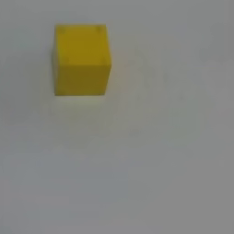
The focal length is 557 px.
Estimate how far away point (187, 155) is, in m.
0.418
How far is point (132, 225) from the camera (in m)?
0.381
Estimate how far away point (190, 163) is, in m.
0.413
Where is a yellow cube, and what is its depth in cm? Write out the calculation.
Position in the image: (80, 60)
Edges: (82, 25), (82, 95)
Span in the image = 95 − 25 = 70 px
Real span ≈ 5.5 cm
Distance = focal length × real span ÷ span in the image = 557 × 5.5 ÷ 70 = 43.8 cm
